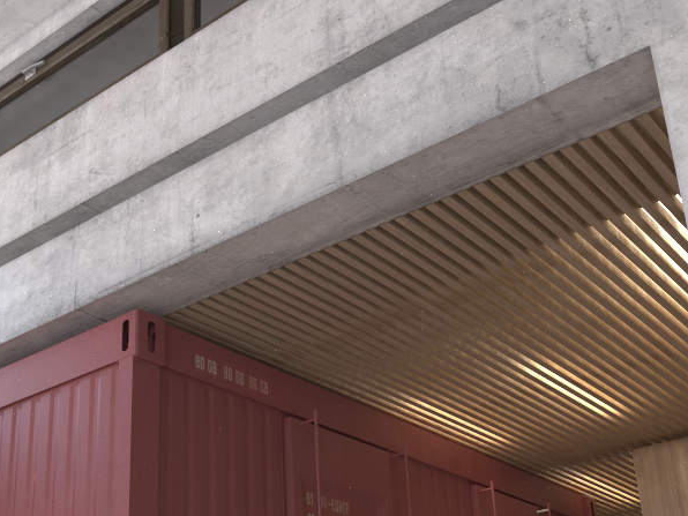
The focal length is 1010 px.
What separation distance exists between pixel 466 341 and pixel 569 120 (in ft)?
6.13

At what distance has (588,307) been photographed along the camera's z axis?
4890 mm

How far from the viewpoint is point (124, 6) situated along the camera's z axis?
538 cm

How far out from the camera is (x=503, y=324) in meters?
5.02

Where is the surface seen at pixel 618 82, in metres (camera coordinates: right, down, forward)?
(0.88, -0.56, 3.37)

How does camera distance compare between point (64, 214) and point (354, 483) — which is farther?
point (354, 483)

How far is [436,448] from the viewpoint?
6.26 metres

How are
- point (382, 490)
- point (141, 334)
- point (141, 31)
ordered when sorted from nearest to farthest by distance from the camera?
1. point (141, 334)
2. point (141, 31)
3. point (382, 490)

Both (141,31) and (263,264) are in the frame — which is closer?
(263,264)

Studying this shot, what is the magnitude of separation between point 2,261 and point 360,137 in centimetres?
241

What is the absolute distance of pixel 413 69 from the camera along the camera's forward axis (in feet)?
12.5

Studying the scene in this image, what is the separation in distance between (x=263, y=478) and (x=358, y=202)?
1.65 m

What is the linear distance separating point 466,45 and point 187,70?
59.9 inches

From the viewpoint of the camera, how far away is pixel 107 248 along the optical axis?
4600 mm

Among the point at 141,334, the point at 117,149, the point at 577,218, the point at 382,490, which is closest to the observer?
the point at 577,218

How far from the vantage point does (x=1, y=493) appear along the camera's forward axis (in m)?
4.66

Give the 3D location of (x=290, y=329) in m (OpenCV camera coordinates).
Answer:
(-0.26, 0.35, 4.93)

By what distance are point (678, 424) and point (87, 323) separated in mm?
3962

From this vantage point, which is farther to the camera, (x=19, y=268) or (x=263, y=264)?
(x=19, y=268)

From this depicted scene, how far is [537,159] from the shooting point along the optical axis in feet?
12.4

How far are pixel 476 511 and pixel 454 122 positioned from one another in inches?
140

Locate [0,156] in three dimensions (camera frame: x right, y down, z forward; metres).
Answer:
(-1.89, -0.55, 5.63)

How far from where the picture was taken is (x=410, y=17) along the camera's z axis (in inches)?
154
